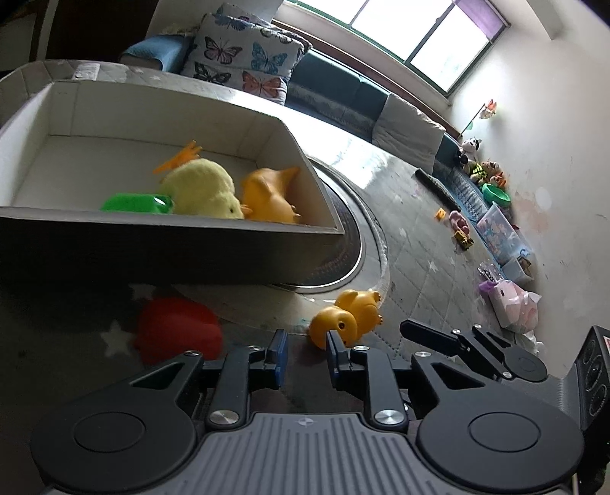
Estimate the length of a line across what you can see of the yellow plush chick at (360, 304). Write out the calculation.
True span: about 3.7 cm
Edges: (351, 289), (374, 326)
Apparent span = sqrt((374 - 351)^2 + (326 - 289)^2) = 44 px
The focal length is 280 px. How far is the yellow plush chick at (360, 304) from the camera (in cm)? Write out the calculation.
Distance from the camera = focal length * true span / apparent span = 280 * 3.7 / 44 = 23.5 cm
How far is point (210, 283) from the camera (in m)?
0.207
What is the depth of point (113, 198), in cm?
16.7
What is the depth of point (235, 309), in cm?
21.0
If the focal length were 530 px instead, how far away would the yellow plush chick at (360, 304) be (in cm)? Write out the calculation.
Distance from the camera = focal length * true span / apparent span = 530 * 3.7 / 44 = 44.6 cm
